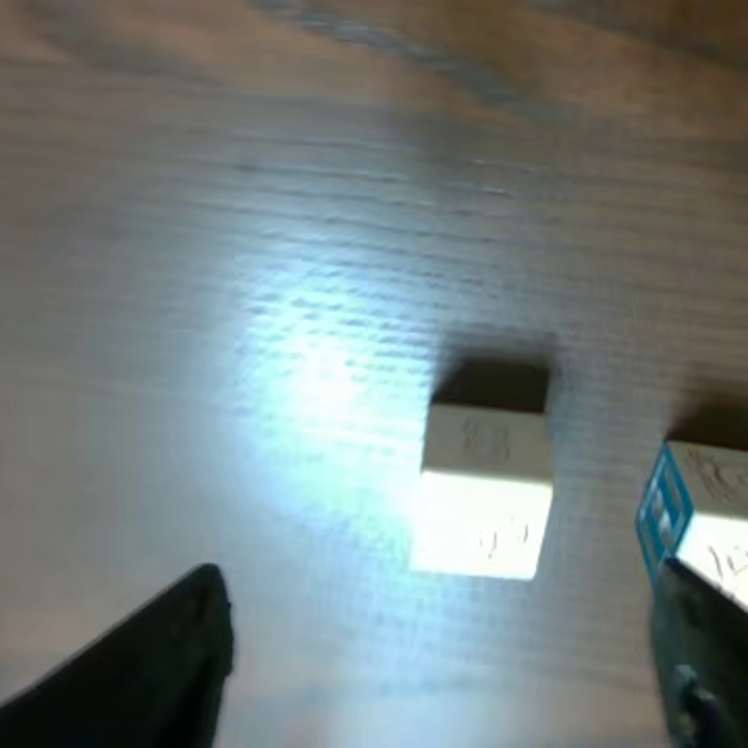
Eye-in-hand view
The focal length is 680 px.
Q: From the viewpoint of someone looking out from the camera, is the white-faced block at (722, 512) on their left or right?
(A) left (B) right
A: B
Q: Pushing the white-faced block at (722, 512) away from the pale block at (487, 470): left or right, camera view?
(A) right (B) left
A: A
